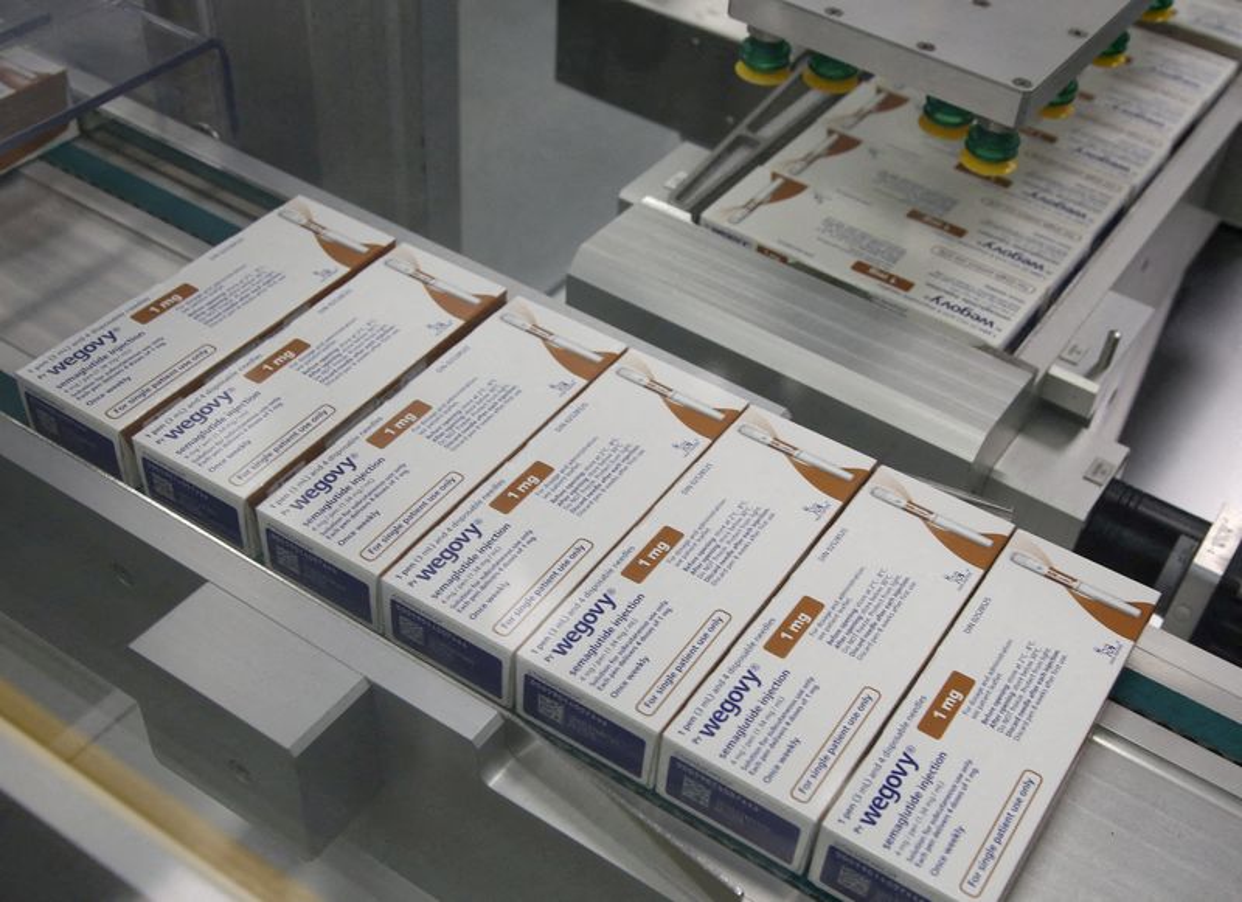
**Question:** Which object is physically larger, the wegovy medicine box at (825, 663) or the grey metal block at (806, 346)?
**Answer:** the grey metal block

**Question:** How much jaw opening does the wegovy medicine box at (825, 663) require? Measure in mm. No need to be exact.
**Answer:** 63 mm

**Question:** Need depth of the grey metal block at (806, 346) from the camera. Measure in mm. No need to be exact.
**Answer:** 1001 mm

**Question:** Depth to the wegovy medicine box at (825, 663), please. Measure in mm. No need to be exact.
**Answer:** 825 mm

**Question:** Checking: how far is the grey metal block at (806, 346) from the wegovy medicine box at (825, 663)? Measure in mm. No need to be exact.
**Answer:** 221 mm

